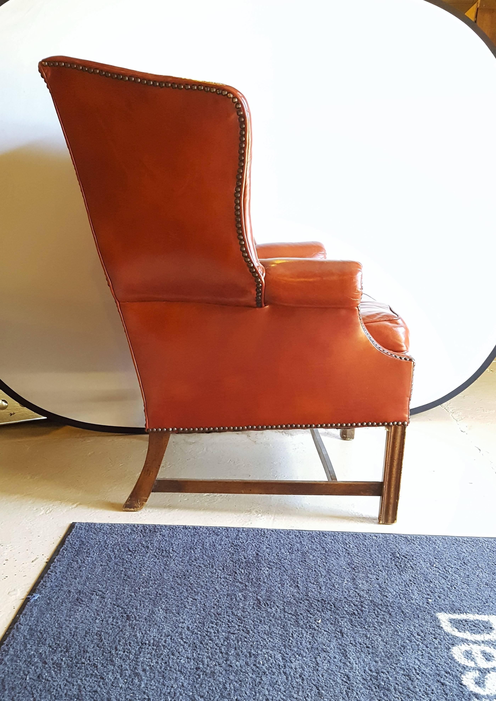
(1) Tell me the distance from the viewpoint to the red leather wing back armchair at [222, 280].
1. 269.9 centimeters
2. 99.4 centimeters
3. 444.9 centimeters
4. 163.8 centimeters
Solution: 4.
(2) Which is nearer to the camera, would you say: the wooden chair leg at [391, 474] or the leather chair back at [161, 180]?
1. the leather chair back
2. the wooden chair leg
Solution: 1.
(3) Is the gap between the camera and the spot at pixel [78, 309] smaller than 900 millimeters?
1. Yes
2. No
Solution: 2.
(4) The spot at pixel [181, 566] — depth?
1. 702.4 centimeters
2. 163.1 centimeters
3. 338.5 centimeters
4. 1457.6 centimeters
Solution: 2.
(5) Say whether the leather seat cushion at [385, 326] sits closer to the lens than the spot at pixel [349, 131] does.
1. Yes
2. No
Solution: 1.
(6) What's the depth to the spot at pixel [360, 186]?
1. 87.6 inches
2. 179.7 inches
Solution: 1.
